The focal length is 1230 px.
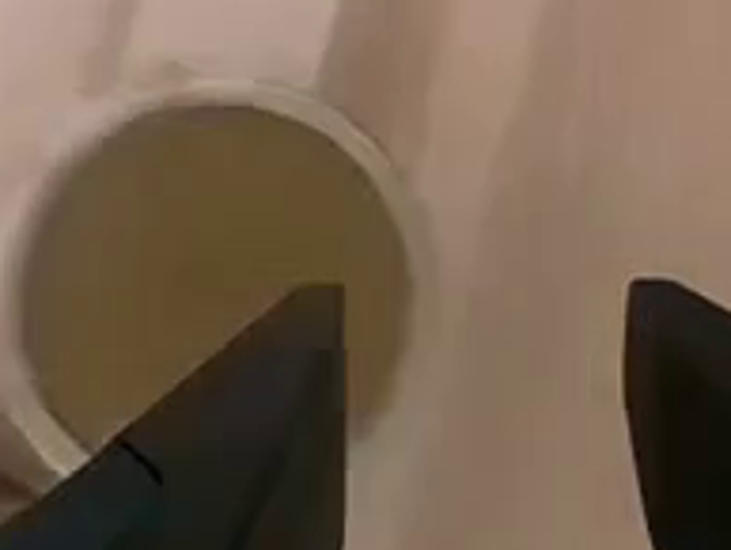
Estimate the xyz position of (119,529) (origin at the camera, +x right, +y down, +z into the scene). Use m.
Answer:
(-0.013, 0.013, 0.065)

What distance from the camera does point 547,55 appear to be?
0.277 m

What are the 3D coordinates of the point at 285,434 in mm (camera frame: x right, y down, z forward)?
(-5, 10, 78)

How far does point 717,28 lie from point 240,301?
170 millimetres

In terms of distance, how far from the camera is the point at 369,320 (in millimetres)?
167

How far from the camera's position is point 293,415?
0.264 feet

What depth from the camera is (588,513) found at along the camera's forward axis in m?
0.298

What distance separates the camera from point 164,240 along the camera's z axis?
0.158 m

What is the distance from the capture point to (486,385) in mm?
287

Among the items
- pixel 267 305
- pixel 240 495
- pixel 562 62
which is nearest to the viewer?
pixel 240 495

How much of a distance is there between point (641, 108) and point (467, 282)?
0.058m

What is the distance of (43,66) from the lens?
25.1 cm

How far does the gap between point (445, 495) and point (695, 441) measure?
0.204 meters

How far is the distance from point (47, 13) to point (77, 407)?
12.0 centimetres

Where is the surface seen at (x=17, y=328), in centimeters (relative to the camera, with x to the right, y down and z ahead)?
(-4.3, 0.6, 15.4)

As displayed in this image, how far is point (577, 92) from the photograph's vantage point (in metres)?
0.280

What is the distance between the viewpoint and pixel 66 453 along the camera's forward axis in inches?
6.26

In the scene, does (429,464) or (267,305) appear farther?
(429,464)

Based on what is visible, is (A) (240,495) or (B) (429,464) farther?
(B) (429,464)

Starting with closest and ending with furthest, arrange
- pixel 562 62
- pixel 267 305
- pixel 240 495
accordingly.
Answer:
1. pixel 240 495
2. pixel 267 305
3. pixel 562 62

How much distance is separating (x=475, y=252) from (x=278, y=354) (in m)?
0.195

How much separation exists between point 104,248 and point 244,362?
73 millimetres

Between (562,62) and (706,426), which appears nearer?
(706,426)
